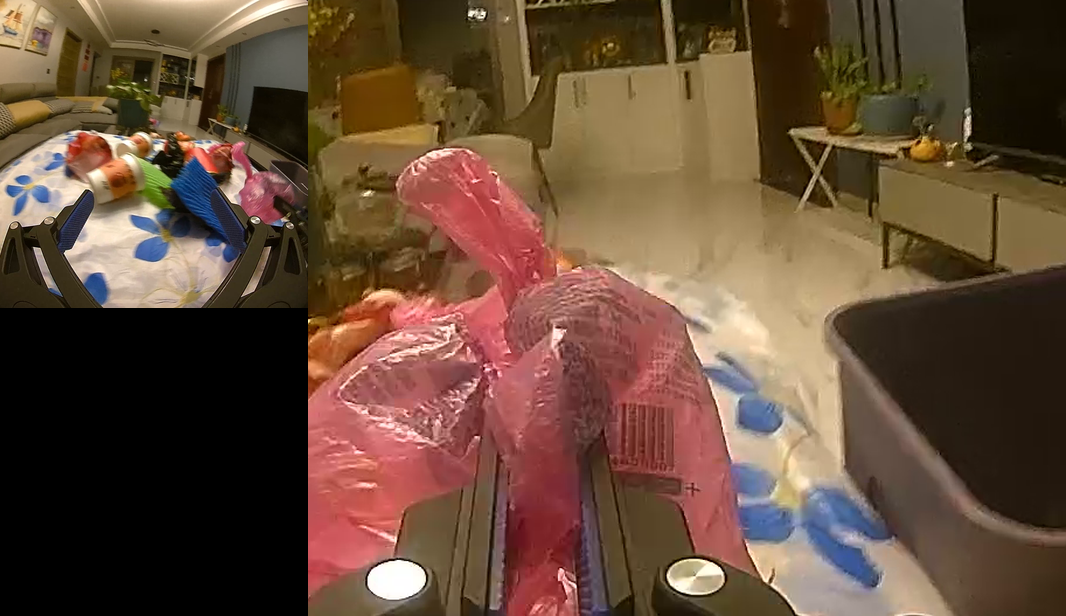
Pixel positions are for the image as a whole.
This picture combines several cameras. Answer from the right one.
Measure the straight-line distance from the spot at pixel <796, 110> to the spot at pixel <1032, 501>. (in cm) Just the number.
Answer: 385.1
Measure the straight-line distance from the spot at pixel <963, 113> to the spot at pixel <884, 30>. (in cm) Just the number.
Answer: 64.2
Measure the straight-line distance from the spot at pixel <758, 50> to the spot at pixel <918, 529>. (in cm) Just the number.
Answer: 451.0
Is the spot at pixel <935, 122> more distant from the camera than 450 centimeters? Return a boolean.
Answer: False
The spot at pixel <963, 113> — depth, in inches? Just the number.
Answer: 98.7
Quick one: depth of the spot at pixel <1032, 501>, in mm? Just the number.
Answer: 432
